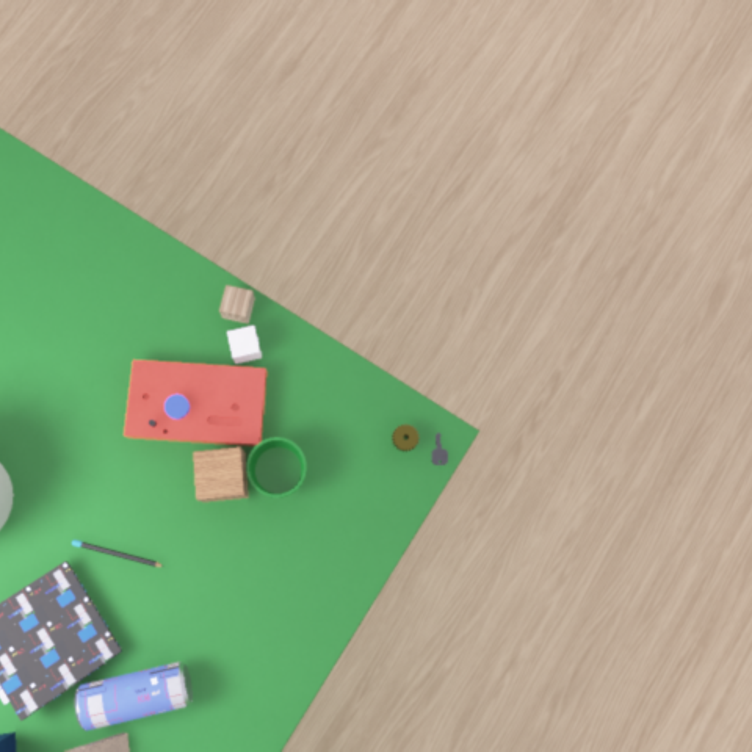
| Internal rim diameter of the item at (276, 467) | 7.0 centimeters |
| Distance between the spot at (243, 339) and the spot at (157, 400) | 14.1 centimeters |
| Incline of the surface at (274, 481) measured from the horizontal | 1 degree |
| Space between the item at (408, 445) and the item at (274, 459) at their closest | 12.0 centimeters |
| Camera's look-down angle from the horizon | 77 degrees |
